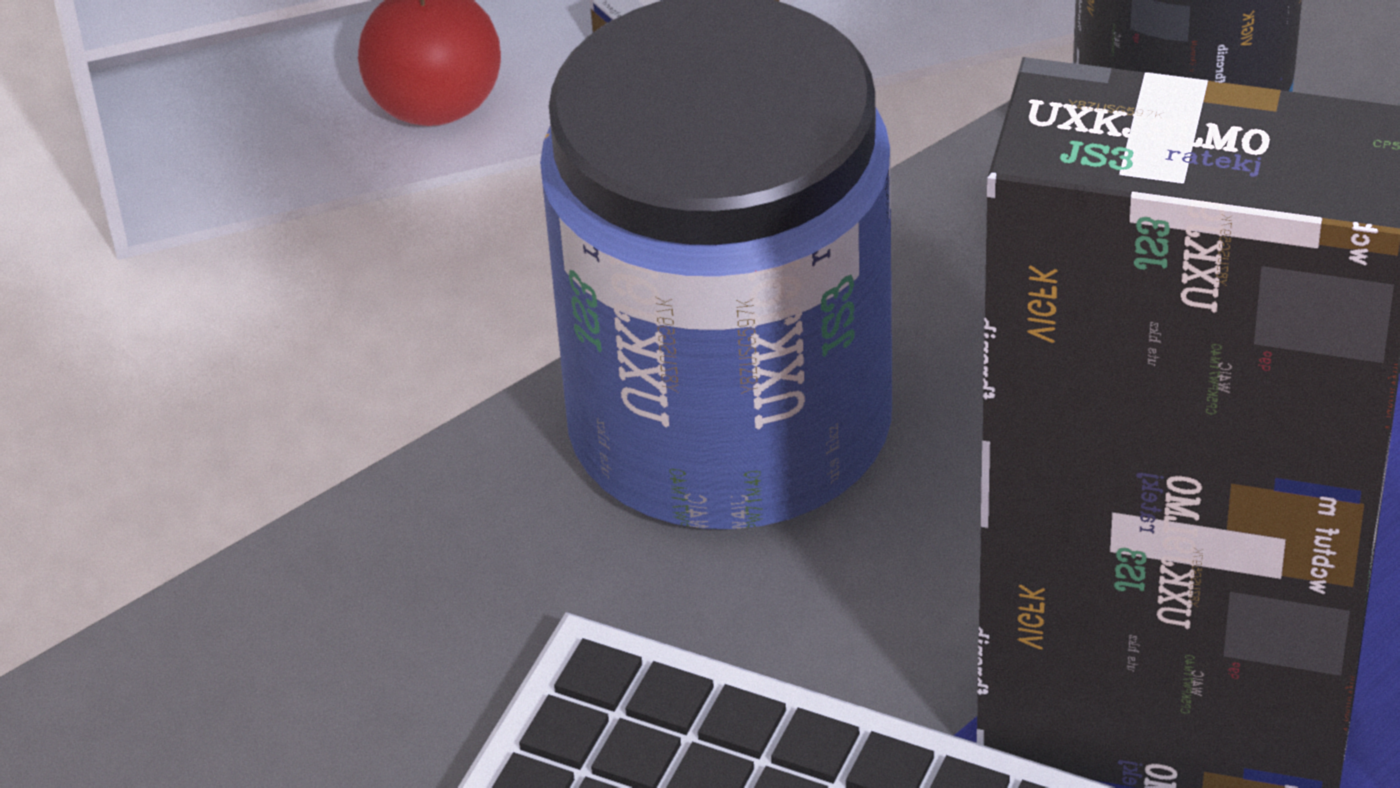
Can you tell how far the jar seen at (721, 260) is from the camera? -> 83.0 centimeters
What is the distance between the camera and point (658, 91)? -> 84.7 centimeters
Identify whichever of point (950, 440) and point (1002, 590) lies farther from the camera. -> point (950, 440)
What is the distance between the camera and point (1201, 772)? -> 82.8 centimeters
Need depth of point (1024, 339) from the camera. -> 74.0 centimeters
